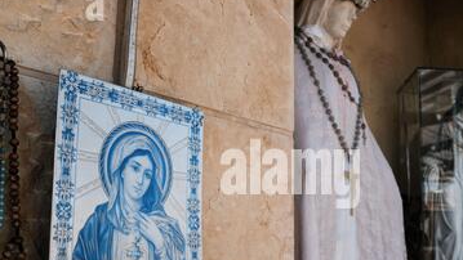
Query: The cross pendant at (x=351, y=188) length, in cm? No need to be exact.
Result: 6 centimeters
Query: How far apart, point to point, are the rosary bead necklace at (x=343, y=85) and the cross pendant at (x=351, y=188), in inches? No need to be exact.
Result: 6 inches
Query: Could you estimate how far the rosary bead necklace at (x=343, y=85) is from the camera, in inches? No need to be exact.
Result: 52 inches
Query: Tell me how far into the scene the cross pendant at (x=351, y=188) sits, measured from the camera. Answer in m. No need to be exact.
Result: 1.27 meters
